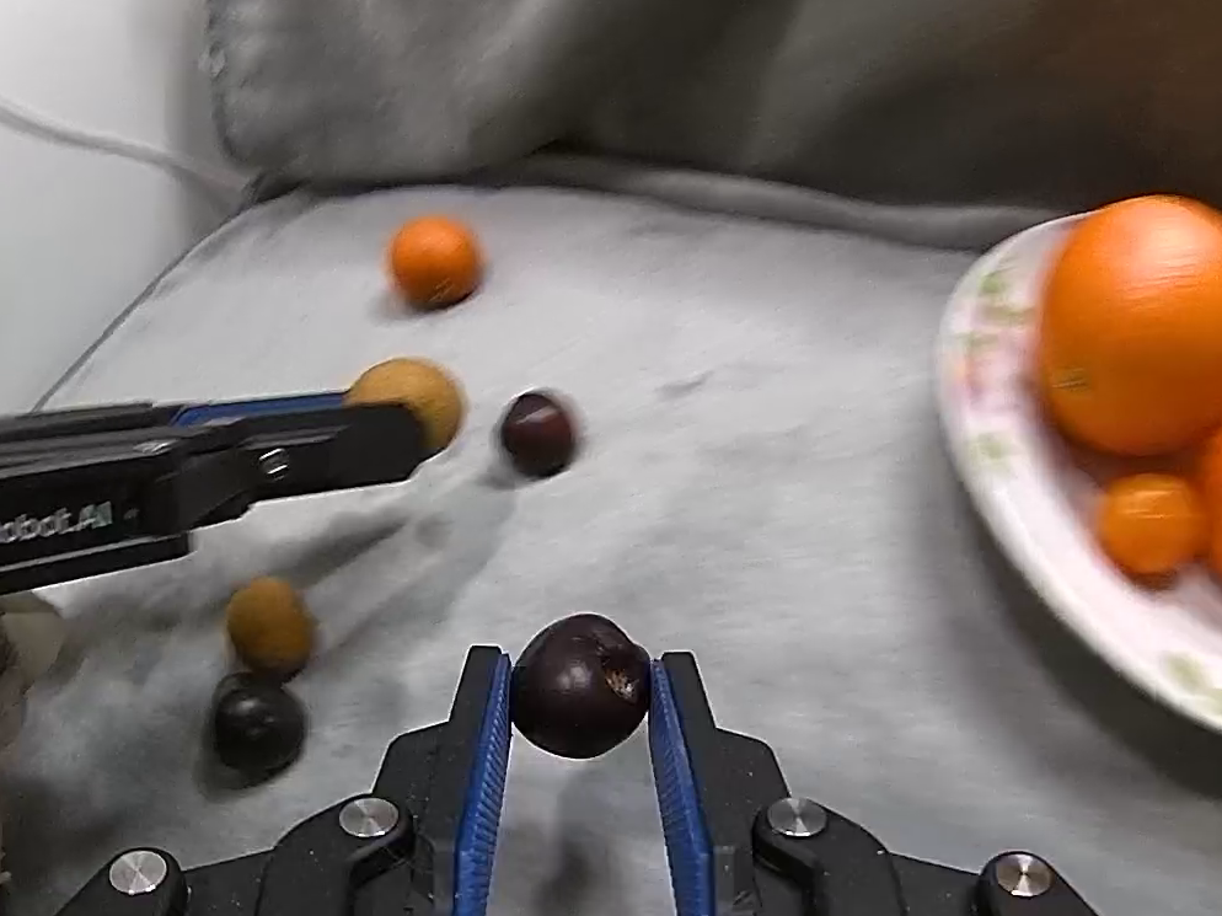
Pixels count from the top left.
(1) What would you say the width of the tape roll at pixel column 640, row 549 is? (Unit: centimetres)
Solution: I can't find the tape roll in this picture.
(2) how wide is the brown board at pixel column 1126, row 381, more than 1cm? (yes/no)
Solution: I don't see a brown board.
